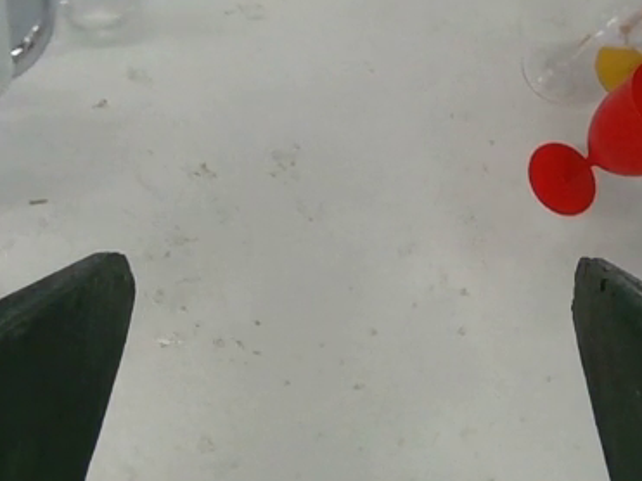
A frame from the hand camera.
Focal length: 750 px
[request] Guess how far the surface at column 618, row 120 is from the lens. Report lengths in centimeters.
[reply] 56.7 cm
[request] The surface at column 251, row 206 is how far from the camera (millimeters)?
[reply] 611 mm
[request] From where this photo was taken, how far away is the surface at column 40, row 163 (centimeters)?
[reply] 57.4 cm
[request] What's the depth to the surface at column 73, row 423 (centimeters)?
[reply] 12.7 cm
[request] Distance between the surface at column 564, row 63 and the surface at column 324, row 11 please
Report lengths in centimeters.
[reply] 25.8 cm
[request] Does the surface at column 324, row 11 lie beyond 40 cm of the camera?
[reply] yes
